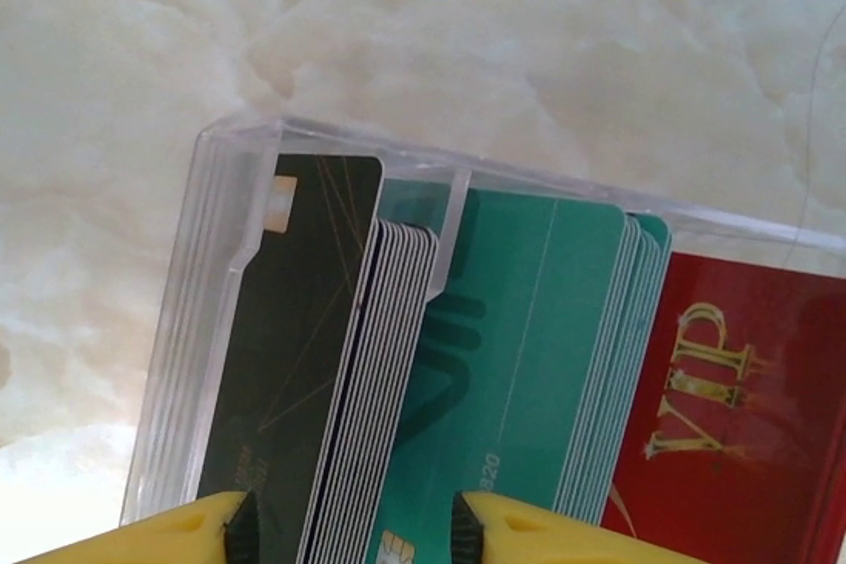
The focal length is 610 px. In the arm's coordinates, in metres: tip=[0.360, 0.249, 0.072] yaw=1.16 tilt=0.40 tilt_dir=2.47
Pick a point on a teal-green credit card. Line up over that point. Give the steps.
Teal-green credit card: at (515, 332)
Spot straight below the gripper: (354, 511)
Error right in the picture: about 0.026 m
Error up in the picture: about 0.029 m
Picture right, in the arm's axes = (cos(yaw), sin(yaw)) = (cos(1.16), sin(1.16)) = (0.399, 0.917)
Picture up, in the arm's axes = (-sin(yaw), cos(yaw)) = (-0.917, 0.399)
Move = error right * picture right + error up * picture up = 0.026 * (0.399, 0.917) + 0.029 * (-0.917, 0.399) = (-0.016, 0.035) m
Goal = tip + move = (0.360, 0.249) + (-0.016, 0.035) = (0.344, 0.284) m
Distance to move = sqrt((-0.016)^2 + 0.035^2) = 0.038 m
Lined up before moving (within 0.02 m)? 0.038 >= 0.02, so no
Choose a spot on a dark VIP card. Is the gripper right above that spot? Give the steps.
Dark VIP card: at (288, 347)
Spot straight below the gripper: (354, 511)
Error right in the picture: about -0.010 m
Error up in the picture: about 0.025 m
Picture right, in the arm's axes = (cos(yaw), sin(yaw)) = (cos(1.16), sin(1.16)) = (0.399, 0.917)
Picture up, in the arm's axes = (-sin(yaw), cos(yaw)) = (-0.917, 0.399)
Move = error right * picture right + error up * picture up = -0.010 * (0.399, 0.917) + 0.025 * (-0.917, 0.399) = (-0.027, 0.001) m
Goal = tip + move = (0.360, 0.249) + (-0.027, 0.001) = (0.333, 0.250) m
Distance to move = sqrt((-0.027)^2 + 0.001^2) = 0.027 m
Lined up (within 0.02 m)? 0.027 >= 0.02, so no
